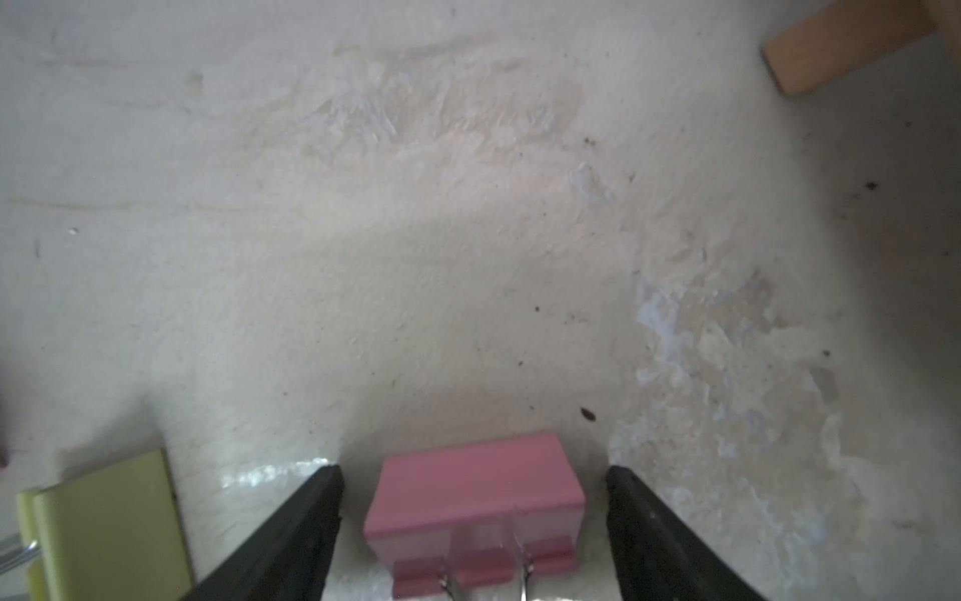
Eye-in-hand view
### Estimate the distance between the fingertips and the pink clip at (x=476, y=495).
approx. 1.4cm

